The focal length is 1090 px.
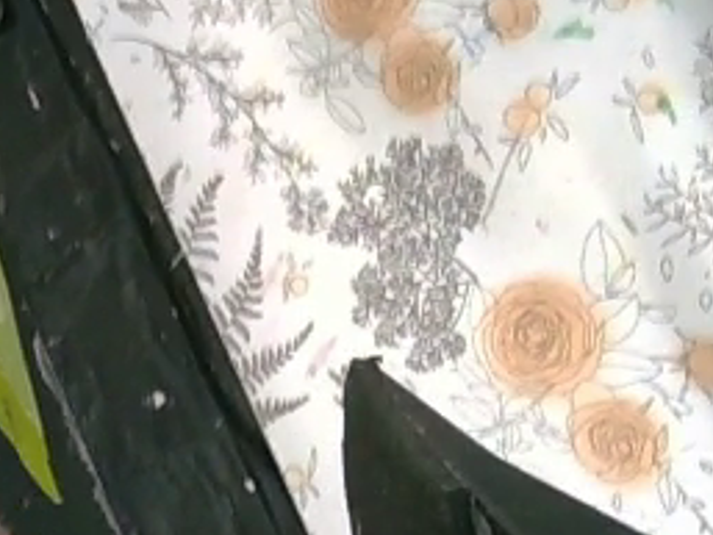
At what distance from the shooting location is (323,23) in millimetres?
432

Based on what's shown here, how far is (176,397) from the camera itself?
439 millimetres

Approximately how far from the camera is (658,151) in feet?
1.27

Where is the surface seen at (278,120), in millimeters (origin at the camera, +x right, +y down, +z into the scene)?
(-31, -58, 434)

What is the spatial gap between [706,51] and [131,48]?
0.22 metres

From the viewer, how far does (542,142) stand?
40.0cm

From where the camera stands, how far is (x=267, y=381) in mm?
423

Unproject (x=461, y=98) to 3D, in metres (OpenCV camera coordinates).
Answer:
(0.037, -0.062, 0.410)

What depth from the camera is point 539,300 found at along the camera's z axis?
1.294 ft

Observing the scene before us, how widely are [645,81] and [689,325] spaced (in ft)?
0.27

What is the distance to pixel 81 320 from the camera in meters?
0.46

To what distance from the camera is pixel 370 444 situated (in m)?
0.13

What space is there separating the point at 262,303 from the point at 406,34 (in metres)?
0.12

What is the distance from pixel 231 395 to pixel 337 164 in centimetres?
10.0

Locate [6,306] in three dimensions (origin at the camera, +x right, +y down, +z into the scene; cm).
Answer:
(-5.8, 0.7, 17.6)

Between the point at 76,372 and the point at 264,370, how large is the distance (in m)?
0.09

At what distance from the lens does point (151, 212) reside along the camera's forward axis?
0.45 m

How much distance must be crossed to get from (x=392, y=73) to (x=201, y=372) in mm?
139
